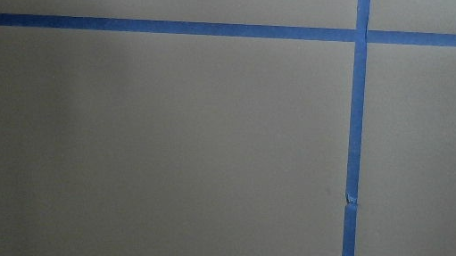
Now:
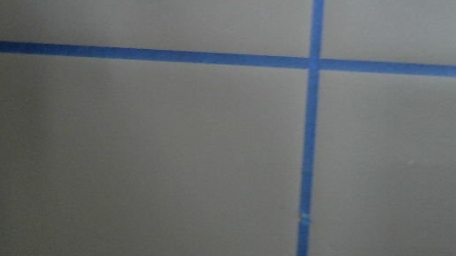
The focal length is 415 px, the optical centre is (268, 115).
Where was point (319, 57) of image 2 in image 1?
[366, 29]
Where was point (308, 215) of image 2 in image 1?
[355, 199]
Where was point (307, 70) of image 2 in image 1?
[354, 43]
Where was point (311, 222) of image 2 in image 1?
[359, 206]
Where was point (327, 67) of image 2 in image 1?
[376, 39]
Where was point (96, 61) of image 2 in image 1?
[126, 35]
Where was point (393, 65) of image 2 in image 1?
[449, 36]
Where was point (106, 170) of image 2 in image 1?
[139, 153]
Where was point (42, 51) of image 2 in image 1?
[67, 25]
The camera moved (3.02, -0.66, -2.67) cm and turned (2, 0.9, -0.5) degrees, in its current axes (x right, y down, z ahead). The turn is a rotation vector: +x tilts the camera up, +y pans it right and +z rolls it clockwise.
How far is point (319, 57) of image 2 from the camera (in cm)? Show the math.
Same point in image 1: (366, 29)
Lens distortion: small
Corrected for the turn = (366, 29) rotated by (-2, -0.9, 0.5) degrees = (359, 45)
Disparity in x = 359 - 319 = 40 px
Pixels from centre = 359 - 268 = 91 px
Depth = (focal length · move right - pixels from centre · move ahead) / disparity = (415 · 3.02 - 91 · (-2.67)) / 40 = (1253.3 - (-242.97)) / 40 = 1496.27 / 40 = 37.4 cm
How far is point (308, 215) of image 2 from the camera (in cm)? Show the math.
Same point in image 1: (355, 199)
Lens distortion: small
Corrected for the turn = (355, 199) rotated by (-2, -0.9, 0.5) degrees = (348, 215)
Disparity in x = 348 - 308 = 40 px
Pixels from centre = 348 - 268 = 80 px
Depth = (focal length · move right - pixels from centre · move ahead) / disparity = (415 · 3.02 - 80 · (-2.67)) / 40 = (1253.3 - (-213.6)) / 40 = 1466.9 / 40 = 36.7 cm
